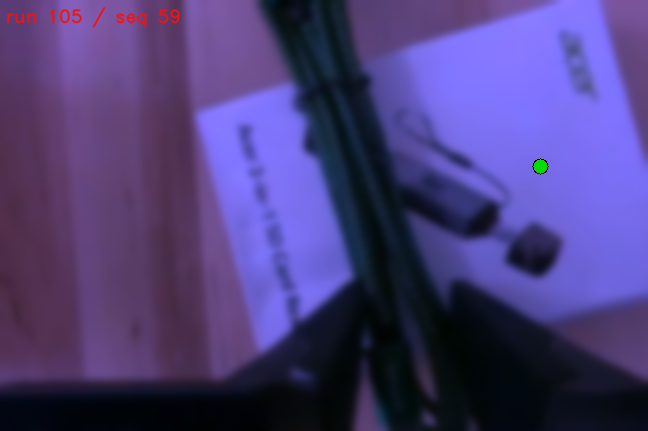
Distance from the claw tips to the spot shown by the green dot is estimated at 2 inches.
